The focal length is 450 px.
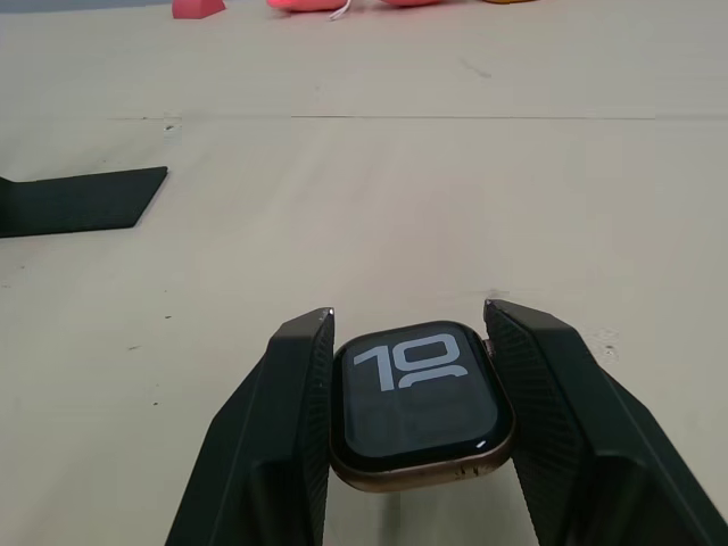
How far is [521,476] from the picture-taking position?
82 mm

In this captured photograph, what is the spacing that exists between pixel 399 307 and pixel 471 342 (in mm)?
63

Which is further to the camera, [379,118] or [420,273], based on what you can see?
[379,118]

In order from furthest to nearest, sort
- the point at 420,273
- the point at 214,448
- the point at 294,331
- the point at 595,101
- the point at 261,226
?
the point at 595,101, the point at 261,226, the point at 420,273, the point at 294,331, the point at 214,448

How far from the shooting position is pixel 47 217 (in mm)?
228

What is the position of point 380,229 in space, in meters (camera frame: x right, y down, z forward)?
(0.007, -0.019, 0.192)

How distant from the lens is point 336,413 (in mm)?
86

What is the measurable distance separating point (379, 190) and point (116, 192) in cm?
14.3

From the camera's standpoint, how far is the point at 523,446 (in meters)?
0.080

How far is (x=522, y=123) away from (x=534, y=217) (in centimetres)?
9.2

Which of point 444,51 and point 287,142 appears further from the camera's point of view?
point 444,51

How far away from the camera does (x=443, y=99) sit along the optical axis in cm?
28.9

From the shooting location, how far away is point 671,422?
11.5 cm

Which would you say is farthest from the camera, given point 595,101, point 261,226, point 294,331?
point 595,101

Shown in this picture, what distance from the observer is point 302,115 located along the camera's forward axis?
0.294m

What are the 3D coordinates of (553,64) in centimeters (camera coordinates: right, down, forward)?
(13.5, -14.9, 31.6)

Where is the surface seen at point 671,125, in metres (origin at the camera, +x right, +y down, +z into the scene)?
(0.162, -0.078, 0.233)

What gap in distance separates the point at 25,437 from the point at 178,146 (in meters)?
0.196

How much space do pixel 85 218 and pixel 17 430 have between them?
0.398ft

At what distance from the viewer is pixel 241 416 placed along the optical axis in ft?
0.217

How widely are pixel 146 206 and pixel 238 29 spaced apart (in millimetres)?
364

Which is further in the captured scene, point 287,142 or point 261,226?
point 287,142

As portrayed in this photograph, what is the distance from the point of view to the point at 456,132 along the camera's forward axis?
0.828ft
